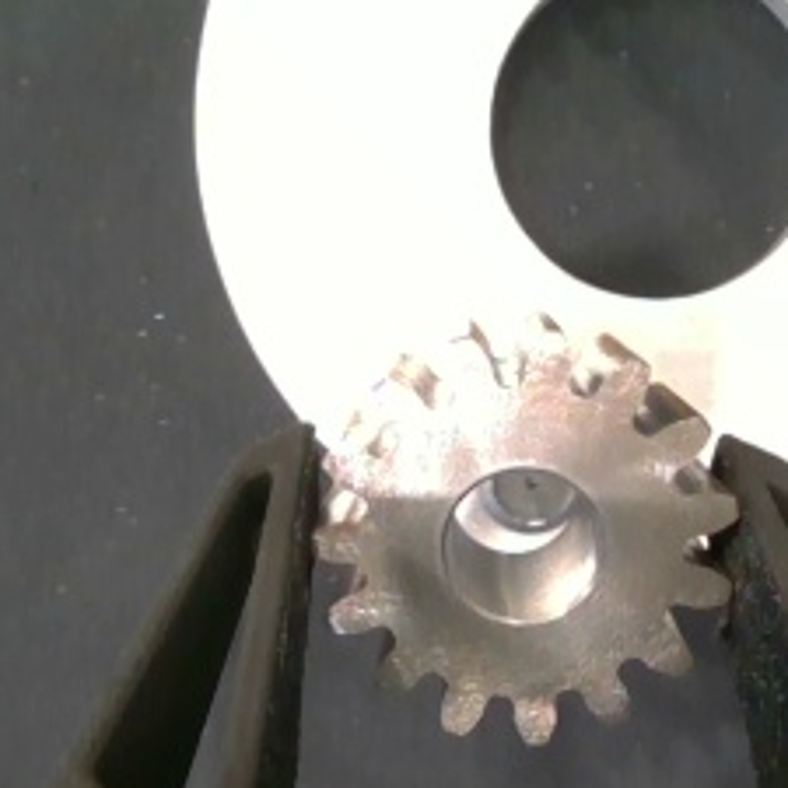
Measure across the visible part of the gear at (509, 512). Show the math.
Actual size ≈ 4.1 cm
Endpoints: (373, 393), (686, 668)
Size in pixels = sqrt((686 - 373)^2 + (668 - 393)^2) = 417 px
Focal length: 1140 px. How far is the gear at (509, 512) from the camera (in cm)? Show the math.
Depth = focal length * actual size / size in pixels = 1140 * 4.1 / 417 = 11.2 cm
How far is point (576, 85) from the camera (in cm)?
17.1
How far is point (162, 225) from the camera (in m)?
0.176
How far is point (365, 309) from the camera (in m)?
0.170
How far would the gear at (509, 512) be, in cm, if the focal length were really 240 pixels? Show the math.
Depth = focal length * actual size / size in pixels = 240 * 4.1 / 417 = 2.4 cm
